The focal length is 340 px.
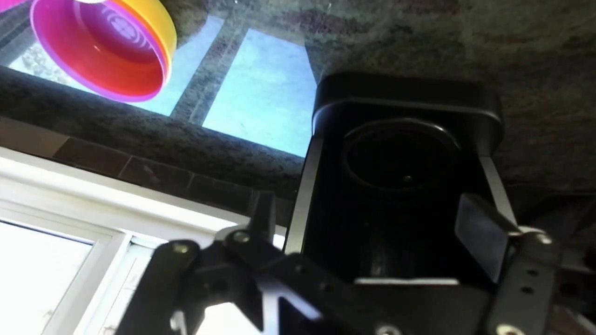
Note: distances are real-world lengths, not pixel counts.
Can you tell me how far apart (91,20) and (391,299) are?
15.55 inches

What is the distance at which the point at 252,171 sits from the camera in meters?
0.536

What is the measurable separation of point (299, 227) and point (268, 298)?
0.201 metres

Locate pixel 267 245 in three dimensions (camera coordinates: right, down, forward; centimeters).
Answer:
(-1.1, 2.5, 11.2)

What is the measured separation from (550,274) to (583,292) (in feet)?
0.117

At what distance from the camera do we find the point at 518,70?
0.330 meters

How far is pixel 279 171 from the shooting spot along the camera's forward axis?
52.5 cm

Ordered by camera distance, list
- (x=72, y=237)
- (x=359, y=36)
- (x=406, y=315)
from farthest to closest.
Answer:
1. (x=72, y=237)
2. (x=359, y=36)
3. (x=406, y=315)

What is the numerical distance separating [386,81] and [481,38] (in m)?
0.092

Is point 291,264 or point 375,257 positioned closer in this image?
point 291,264

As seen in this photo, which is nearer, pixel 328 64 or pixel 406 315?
pixel 406 315

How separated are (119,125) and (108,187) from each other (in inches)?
3.60

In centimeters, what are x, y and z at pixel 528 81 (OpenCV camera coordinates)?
(22.5, -8.6, 33.7)

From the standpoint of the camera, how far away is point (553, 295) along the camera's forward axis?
0.273 ft

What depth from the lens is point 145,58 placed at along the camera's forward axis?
0.372 m

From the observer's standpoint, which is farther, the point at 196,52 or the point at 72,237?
the point at 72,237

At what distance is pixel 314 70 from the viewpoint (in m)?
0.370

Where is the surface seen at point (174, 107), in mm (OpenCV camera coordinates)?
(-168, -82, 455)

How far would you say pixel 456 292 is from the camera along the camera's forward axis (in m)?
0.092

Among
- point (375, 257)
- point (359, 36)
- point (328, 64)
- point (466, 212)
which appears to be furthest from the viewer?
point (375, 257)

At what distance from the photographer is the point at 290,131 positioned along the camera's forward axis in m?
0.453

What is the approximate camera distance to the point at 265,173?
1.755ft

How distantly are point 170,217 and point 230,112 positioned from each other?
8.08 inches
